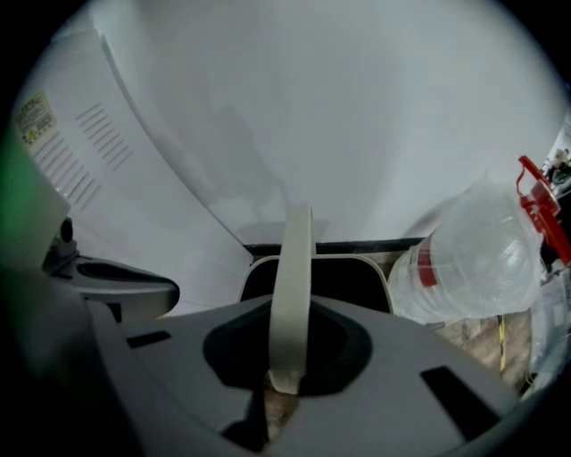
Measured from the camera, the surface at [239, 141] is 8 inches away.
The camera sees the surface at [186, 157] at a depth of 9 inches.
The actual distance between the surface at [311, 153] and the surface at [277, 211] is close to 7 inches.
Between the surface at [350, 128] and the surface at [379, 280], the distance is 10 inches.
